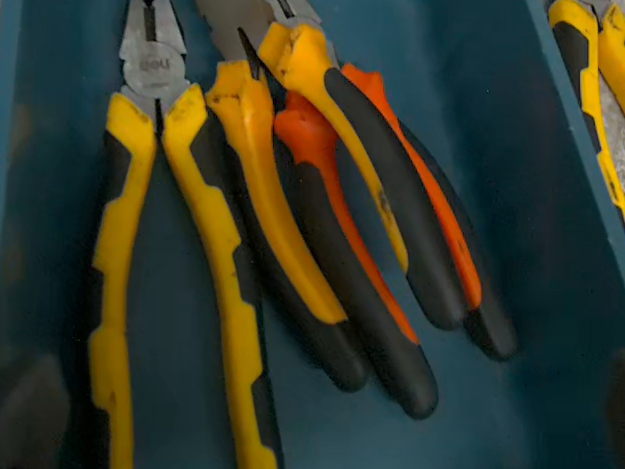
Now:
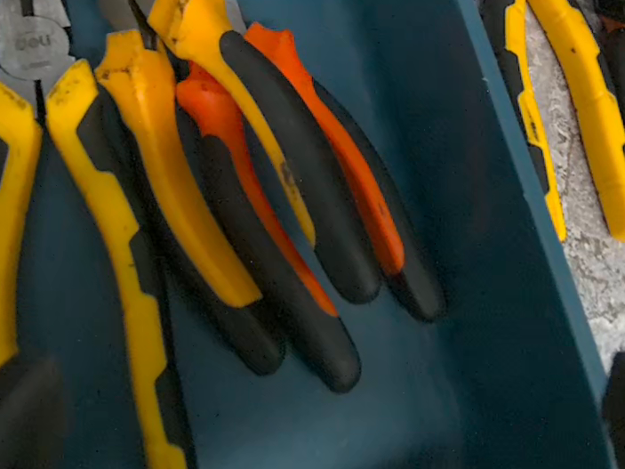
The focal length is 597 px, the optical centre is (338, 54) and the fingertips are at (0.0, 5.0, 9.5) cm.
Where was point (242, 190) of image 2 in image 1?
[333, 215]
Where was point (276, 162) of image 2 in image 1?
[373, 189]
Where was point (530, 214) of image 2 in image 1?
[613, 258]
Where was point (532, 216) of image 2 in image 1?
[616, 261]
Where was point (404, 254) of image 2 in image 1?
[481, 291]
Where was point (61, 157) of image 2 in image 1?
[173, 169]
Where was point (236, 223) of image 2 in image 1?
[326, 245]
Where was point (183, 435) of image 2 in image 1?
[274, 441]
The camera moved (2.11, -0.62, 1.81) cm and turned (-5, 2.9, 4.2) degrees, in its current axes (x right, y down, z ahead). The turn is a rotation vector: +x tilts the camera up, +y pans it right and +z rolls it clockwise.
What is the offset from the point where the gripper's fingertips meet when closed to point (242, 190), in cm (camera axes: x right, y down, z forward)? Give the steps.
Match in image 1: (333, 215)
Lens distortion: small
Corrected for the turn = (333, 215) rotated by (5, -2.9, -4.2) degrees = (313, 161)
Shift in x = 313 - 242 = 71 px
Pixels from centre = 313 - 338 = -25 px
Depth = (focal length × move right - pixels from centre × move ahead) / shift = (597 × 2.11 - (-25) × 1.81) / 71 = (1259.67 - (-45.25)) / 71 = 1304.92 / 71 = 18.4 cm
Right of the camera ≈ -3.0 cm
Down from the camera ≈ 4.0 cm
From the fingertips = (right, down, depth) - fingertips = (-3.0, 4.0, 18.4) - (0.0, 5.0, 9.5) = (-3.0, -1.0, 8.9) cm
Between the fingers? no
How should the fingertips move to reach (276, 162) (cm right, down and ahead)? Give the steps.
Match in image 1: (373, 189)
Lens distortion: small
Corrected for the turn = (373, 189) rotated by (5, -2.9, -4.2) degrees = (350, 133)
Shift in x = 350 - 276 = 74 px
Pixels from centre = 350 - 338 = 12 px
Depth = (focal length × move right - pixels from centre × move ahead) / shift = (597 × 2.11 - 12 × 1.81) / 74 = (1259.67 - 21.72) / 74 = 1237.95 / 74 = 16.7 cm
Right of the camera = (x - centre x) × depth / focal length = (276 - 338) × 16.7 / 597 = -1.7 cm
Down from the camera = (y - centre y) × depth / focal length = (162 - 54) × 16.7 / 597 = 3.0 cm
From the fingertips = (right, down, depth) - fingertips = (-1.7, 3.0, 16.7) - (0.0, 5.0, 9.5) = (-1.7, -2.0, 7.2) cm
Between the fingers? no
